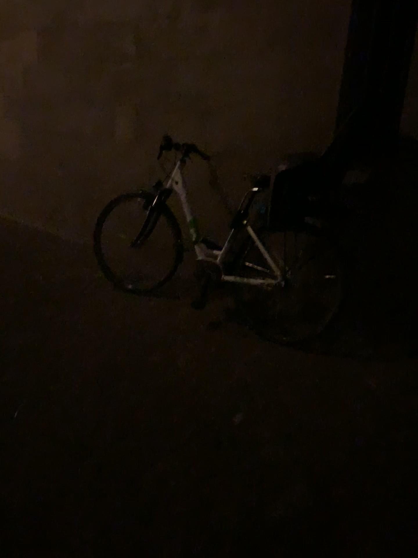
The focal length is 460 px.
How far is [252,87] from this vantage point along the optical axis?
115 inches

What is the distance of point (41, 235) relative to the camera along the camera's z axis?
4457 millimetres

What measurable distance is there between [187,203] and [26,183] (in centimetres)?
217

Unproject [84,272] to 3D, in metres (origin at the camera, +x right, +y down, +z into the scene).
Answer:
(-0.95, 0.00, 3.57)

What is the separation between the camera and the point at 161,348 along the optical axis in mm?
2592

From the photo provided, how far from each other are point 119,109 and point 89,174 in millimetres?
679

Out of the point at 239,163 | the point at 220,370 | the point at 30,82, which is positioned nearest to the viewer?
the point at 220,370

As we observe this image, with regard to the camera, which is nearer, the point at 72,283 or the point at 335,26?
the point at 335,26

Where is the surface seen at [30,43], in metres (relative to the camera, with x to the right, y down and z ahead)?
(-1.58, -2.04, 4.13)

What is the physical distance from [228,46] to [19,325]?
2.18 m

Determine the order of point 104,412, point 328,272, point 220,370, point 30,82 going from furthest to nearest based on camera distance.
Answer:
1. point 30,82
2. point 328,272
3. point 220,370
4. point 104,412

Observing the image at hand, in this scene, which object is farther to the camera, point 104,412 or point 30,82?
point 30,82

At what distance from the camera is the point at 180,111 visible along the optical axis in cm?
329

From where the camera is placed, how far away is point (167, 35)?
10.6ft

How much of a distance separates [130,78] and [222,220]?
51.5 inches

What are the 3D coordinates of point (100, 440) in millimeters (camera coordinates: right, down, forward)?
(-448, 693, 1921)

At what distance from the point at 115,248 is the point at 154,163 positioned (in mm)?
839

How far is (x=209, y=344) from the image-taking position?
265 cm

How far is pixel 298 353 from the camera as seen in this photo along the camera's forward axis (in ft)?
8.50

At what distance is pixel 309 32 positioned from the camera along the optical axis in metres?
2.62

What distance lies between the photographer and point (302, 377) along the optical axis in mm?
2371

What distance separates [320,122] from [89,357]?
6.15 feet
